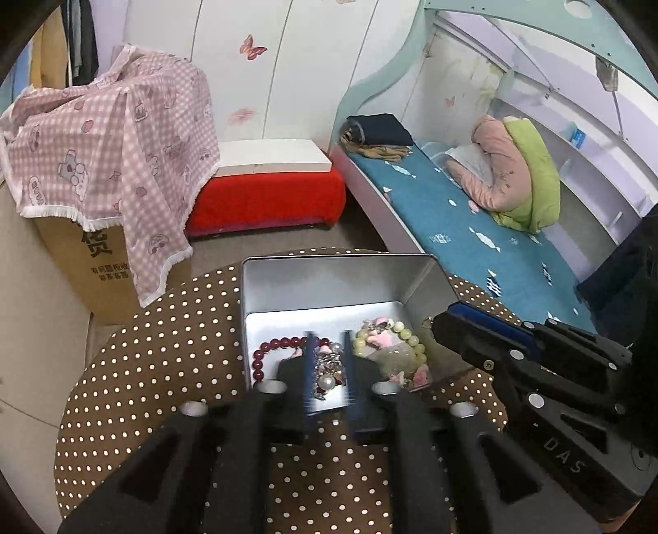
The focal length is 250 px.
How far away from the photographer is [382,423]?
0.068m

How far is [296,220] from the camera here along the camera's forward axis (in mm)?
1224

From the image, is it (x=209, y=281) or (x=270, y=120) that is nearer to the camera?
(x=209, y=281)

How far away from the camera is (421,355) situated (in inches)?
7.62

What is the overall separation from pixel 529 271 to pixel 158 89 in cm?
145.4

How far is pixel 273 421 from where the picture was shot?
0.068m

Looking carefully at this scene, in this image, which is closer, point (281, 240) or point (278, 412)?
point (278, 412)

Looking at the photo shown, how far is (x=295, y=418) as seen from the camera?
7.0cm

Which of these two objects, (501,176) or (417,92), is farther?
(417,92)

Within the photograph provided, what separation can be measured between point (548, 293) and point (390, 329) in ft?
3.571

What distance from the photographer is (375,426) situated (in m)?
0.066

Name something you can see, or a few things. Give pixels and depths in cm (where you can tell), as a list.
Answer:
- red bracelet [267,353]
- polka-dot bench [165,370]: 14.8 cm

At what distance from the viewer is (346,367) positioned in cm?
9.4

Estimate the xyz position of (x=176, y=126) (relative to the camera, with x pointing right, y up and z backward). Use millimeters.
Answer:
(-453, 441, -557)

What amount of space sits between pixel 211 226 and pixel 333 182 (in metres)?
0.594

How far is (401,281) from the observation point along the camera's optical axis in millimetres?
200

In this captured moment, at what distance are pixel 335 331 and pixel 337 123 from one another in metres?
1.312

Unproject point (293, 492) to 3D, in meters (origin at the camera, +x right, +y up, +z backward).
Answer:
(-0.024, -0.139, -0.117)
